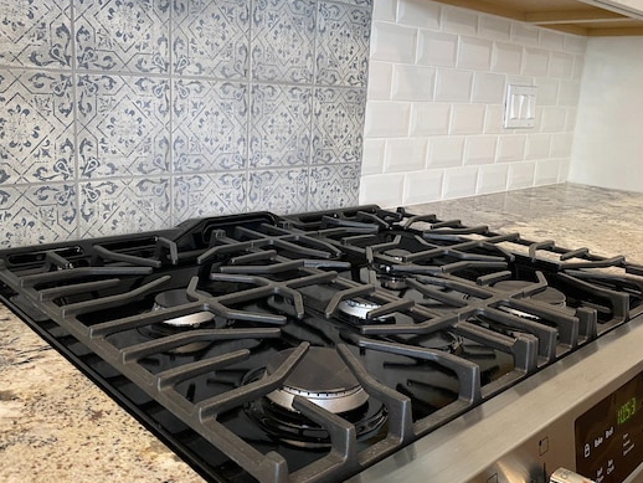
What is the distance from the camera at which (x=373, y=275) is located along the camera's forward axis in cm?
90

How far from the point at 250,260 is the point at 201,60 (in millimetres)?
372

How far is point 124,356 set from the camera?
0.54 meters

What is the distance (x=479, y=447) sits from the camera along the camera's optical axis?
1.63ft

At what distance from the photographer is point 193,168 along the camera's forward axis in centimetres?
107

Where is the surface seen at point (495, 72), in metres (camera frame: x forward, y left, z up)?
(1.67, -0.46, 0.45)

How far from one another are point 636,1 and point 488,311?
1014 millimetres

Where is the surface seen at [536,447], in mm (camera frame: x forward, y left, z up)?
(541, -181, -173)

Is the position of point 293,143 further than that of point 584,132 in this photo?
No

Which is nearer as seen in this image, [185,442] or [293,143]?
[185,442]

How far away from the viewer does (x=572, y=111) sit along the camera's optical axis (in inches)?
80.8

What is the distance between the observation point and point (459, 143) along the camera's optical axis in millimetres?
1610

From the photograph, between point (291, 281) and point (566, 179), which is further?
point (566, 179)

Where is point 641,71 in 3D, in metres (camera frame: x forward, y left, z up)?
(1.93, -0.97, 0.52)

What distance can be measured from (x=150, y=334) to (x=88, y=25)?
1.61 feet

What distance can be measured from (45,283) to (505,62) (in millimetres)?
1353

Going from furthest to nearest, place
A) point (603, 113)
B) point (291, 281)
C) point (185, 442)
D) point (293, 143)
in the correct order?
point (603, 113), point (293, 143), point (291, 281), point (185, 442)

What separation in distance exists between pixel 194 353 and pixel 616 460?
1.53 feet

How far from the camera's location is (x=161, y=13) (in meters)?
0.97

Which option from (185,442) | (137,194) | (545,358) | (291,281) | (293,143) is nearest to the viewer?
(185,442)

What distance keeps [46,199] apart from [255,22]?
464 mm

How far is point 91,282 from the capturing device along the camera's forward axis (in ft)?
2.53

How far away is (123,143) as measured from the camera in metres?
0.97
